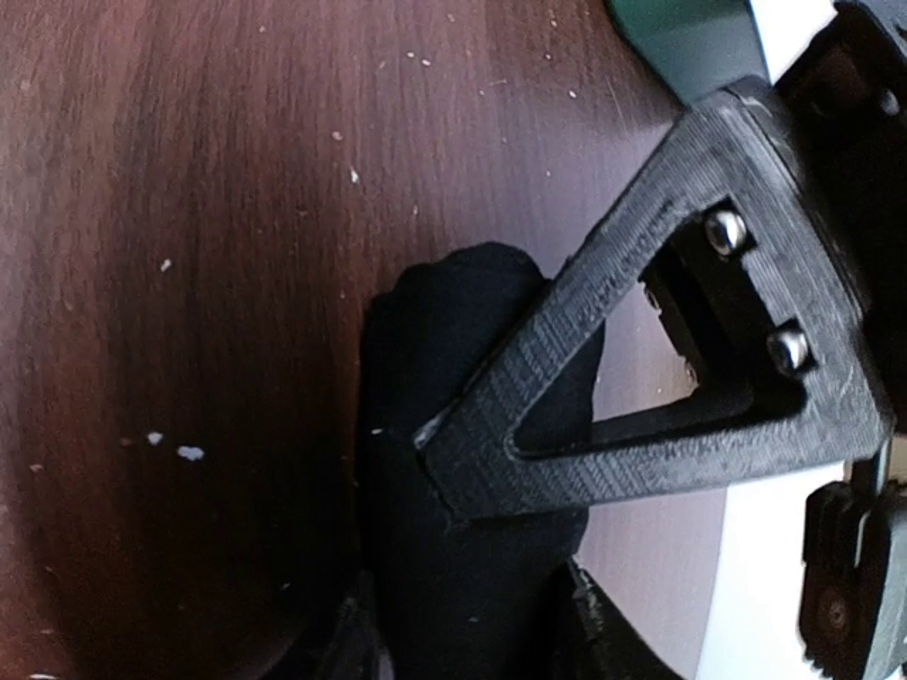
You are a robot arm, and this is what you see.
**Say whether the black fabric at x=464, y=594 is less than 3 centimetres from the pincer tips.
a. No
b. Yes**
b.

